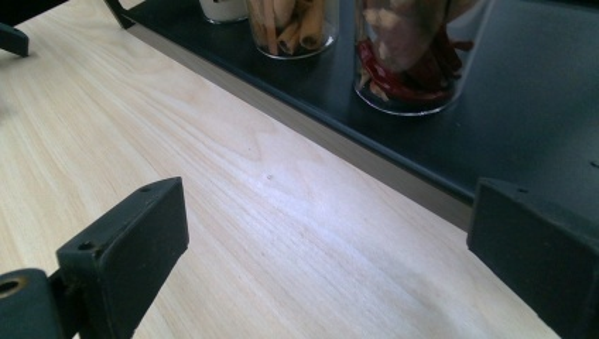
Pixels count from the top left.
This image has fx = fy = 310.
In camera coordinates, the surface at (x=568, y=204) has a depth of 0.13 meters.
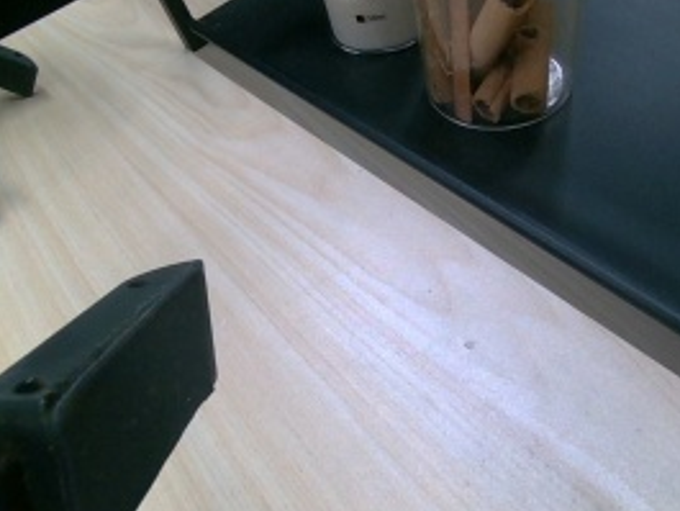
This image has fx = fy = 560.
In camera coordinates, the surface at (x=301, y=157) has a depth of 0.26 meters.
